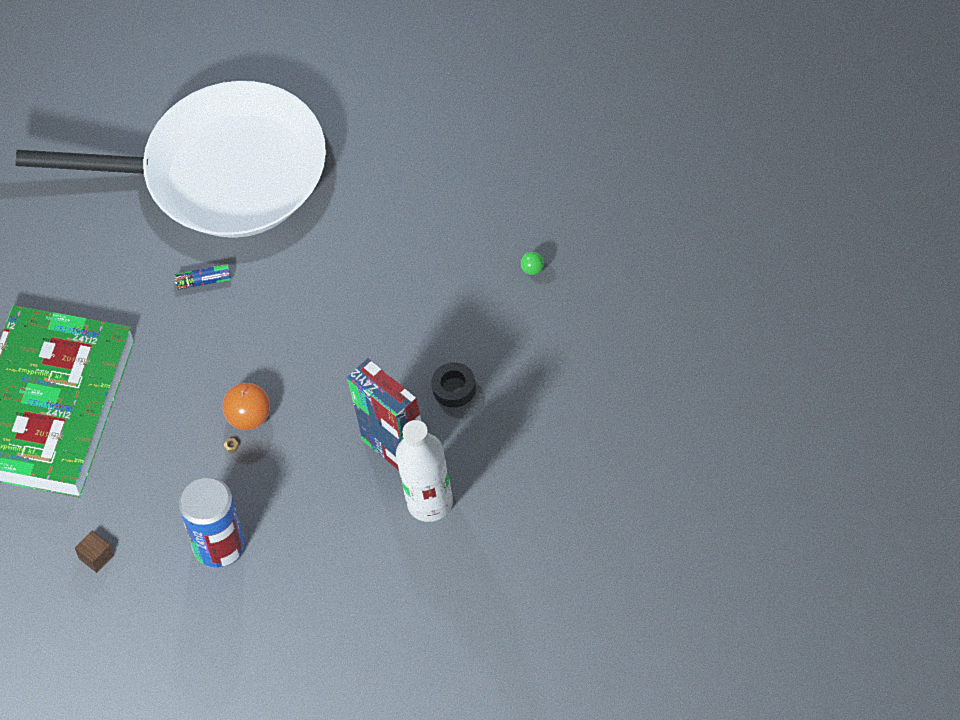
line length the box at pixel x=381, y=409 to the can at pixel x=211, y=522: 25 centimetres.
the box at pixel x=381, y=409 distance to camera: 513 centimetres.
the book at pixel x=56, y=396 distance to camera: 531 centimetres.
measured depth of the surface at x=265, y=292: 540 centimetres.
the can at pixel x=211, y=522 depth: 510 centimetres.
